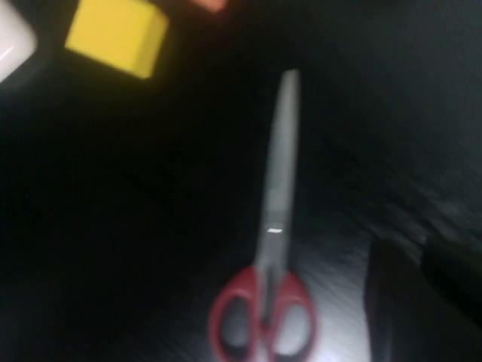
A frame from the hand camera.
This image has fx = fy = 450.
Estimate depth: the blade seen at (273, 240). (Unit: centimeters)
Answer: About 25.9 centimeters
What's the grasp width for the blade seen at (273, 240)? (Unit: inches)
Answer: About 0.6 inches
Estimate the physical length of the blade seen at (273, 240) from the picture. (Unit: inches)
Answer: About 4.4 inches
